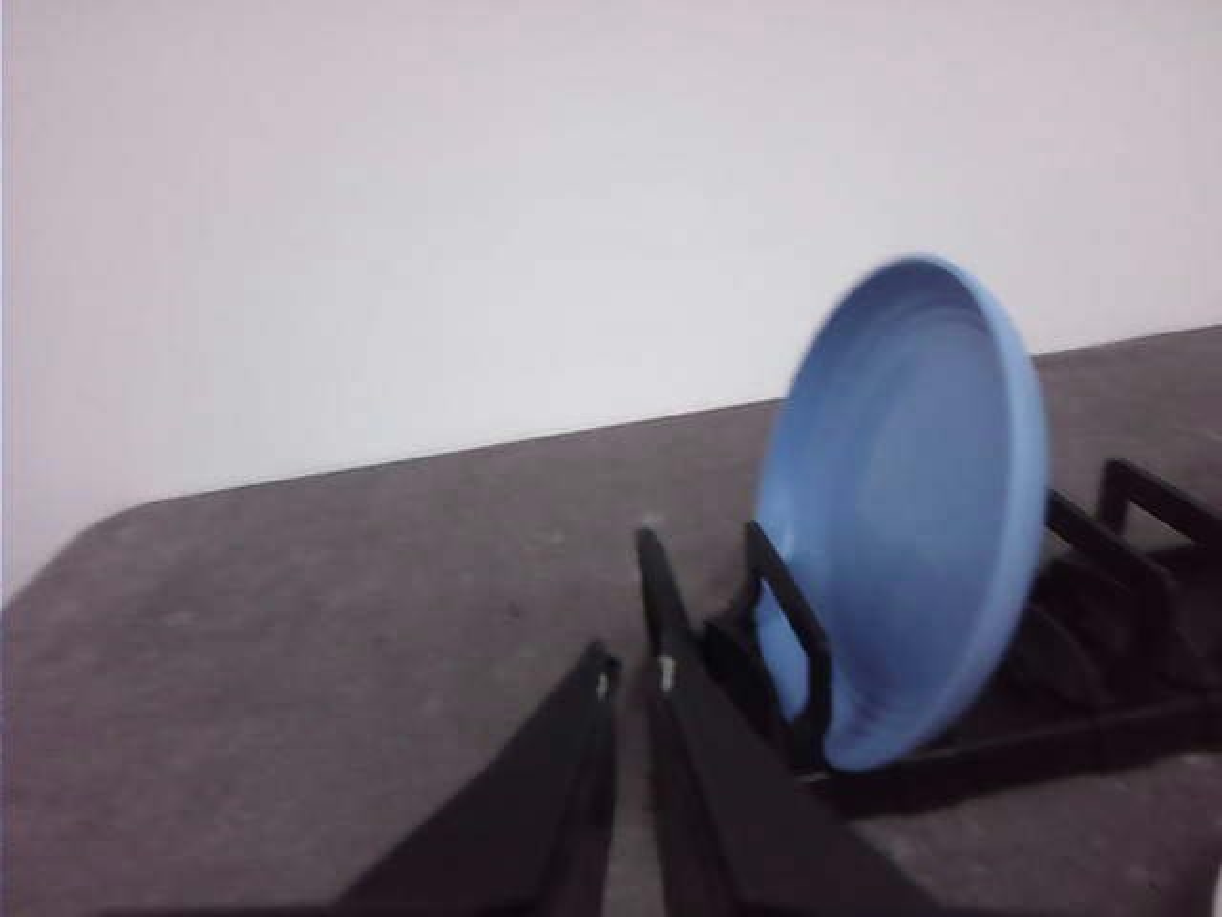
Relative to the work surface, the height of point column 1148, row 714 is 0.022 metres.
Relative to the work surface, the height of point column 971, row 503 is 0.115 metres.
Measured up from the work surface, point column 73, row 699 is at 0.000 metres.
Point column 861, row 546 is 0.063 metres above the work surface.
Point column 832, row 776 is 0.022 metres above the work surface.
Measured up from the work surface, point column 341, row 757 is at 0.000 metres.
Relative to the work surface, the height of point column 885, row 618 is 0.050 metres.
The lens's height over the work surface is 0.263 metres.
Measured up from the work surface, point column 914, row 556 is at 0.079 metres.
